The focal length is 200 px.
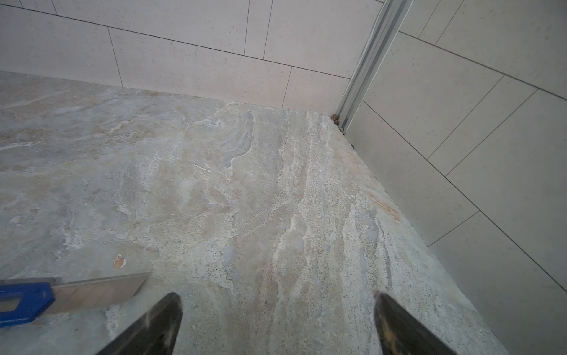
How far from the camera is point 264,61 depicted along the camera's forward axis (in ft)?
1.279

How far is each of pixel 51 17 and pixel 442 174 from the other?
0.617 meters

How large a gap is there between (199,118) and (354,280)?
0.312 meters

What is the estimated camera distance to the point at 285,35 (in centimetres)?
36.7

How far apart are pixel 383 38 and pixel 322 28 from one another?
0.119 meters

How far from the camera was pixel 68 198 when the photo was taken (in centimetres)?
18.9

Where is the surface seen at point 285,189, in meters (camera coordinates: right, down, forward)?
(0.017, -0.002, 0.265)

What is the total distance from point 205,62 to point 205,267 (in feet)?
1.156

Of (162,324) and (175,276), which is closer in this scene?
(162,324)

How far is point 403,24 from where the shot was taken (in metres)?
0.356

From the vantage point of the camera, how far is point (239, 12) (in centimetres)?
33.3

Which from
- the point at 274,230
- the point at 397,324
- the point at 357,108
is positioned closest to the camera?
the point at 397,324

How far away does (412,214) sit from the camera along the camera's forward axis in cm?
34.1

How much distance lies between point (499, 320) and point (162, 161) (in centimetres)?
44.8

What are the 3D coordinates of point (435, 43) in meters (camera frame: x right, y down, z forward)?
(0.251, -0.214, 0.309)

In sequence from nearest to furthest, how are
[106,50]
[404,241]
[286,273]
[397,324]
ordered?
[397,324] < [286,273] < [404,241] < [106,50]

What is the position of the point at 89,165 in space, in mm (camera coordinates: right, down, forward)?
(-202, -28, 220)

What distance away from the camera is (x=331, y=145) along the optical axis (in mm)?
373

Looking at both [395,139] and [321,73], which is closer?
[395,139]

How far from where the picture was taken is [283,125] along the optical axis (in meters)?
0.380

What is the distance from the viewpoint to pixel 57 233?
167 mm

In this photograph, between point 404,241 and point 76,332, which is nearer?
point 76,332

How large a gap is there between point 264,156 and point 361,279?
0.195 metres
